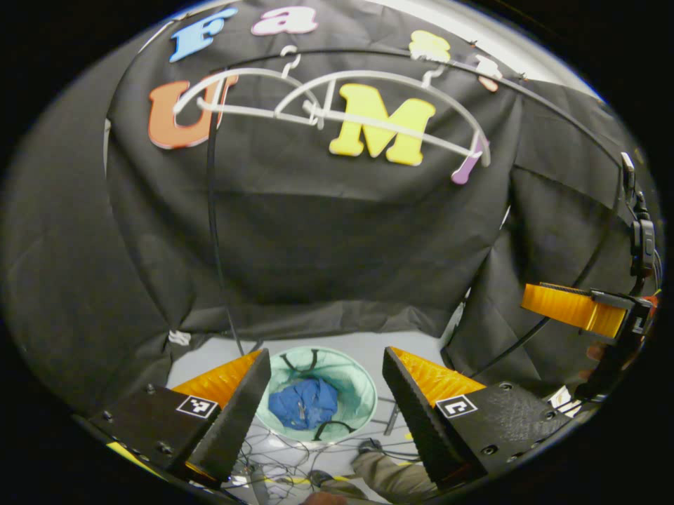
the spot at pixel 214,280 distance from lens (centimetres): 84.3
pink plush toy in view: N
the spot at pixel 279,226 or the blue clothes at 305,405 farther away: spot at pixel 279,226
